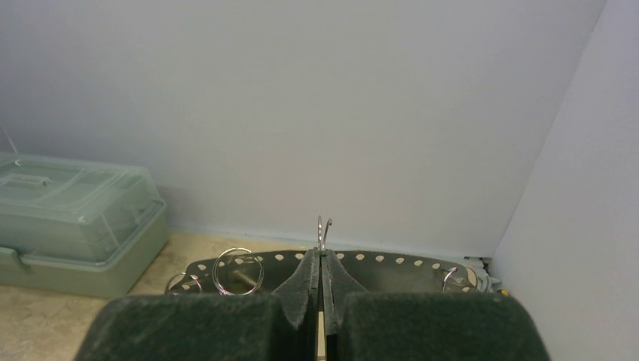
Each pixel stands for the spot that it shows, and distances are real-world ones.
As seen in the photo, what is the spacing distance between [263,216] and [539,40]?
665mm

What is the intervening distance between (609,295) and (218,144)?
2.381 feet

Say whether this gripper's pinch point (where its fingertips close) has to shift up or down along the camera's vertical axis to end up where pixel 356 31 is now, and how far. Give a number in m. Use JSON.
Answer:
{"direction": "up", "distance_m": 0.292}

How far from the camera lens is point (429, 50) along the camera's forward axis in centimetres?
56.6

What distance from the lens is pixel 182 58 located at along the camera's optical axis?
0.626 m

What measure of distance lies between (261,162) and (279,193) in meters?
0.089

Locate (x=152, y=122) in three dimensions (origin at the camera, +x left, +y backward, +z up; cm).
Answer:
(37.7, -70.8, 13.7)

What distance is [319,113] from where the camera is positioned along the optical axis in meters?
0.654

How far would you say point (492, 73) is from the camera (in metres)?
0.573

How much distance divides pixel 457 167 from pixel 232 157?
0.487 meters

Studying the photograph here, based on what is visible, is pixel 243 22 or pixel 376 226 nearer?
pixel 243 22

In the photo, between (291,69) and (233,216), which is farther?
(233,216)

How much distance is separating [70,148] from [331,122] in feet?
2.073

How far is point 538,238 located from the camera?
623 mm

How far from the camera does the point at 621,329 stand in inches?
16.46

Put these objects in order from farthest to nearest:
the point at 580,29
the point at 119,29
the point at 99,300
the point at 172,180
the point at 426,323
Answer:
1. the point at 172,180
2. the point at 99,300
3. the point at 119,29
4. the point at 580,29
5. the point at 426,323

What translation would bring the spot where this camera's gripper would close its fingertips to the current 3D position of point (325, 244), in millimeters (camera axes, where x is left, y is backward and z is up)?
(-2, -680, -123)

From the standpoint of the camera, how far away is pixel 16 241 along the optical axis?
0.587 m

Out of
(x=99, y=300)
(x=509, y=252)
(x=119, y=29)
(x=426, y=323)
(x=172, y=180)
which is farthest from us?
(x=172, y=180)

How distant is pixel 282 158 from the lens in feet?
2.362

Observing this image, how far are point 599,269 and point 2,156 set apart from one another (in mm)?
1125

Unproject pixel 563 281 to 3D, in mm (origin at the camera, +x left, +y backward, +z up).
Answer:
(-395, -538, -161)

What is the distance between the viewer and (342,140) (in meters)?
0.678

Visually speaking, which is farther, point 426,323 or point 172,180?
point 172,180

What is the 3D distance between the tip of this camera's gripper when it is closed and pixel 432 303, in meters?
0.115

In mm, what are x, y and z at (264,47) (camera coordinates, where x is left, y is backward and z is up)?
(111, -597, 252)

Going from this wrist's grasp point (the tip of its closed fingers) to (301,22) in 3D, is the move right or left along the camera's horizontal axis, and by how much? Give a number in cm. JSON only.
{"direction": "left", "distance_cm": 4.1}
